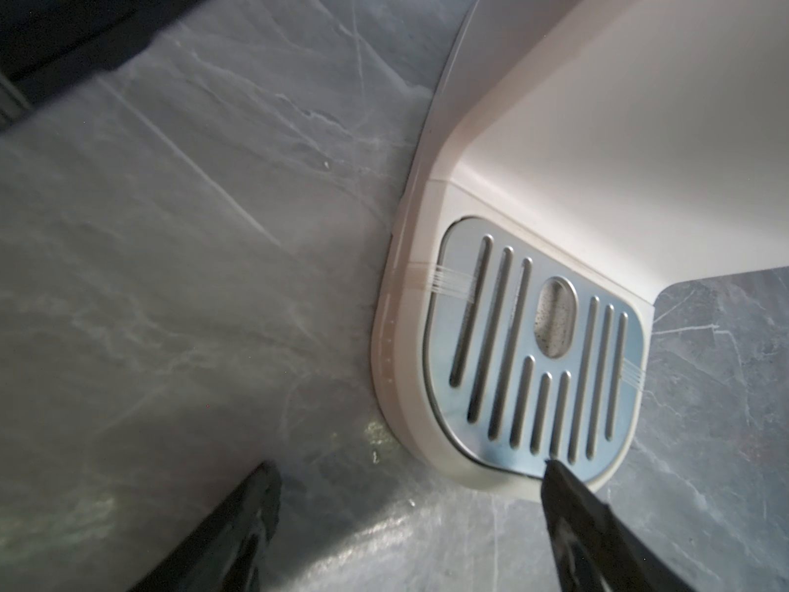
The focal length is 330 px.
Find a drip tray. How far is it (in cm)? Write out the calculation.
Location: (533, 350)
Opposite edges: (507, 470), (554, 260)
Span in the image = sqrt((554 - 507)^2 + (470 - 260)^2) = 215 px
True span ≈ 7.2 cm
Depth = focal length * true span / span in the image = 330 * 7.2 / 215 = 11.1 cm
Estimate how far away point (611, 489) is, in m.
0.160
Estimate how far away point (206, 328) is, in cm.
9.5
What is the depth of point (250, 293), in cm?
10.0
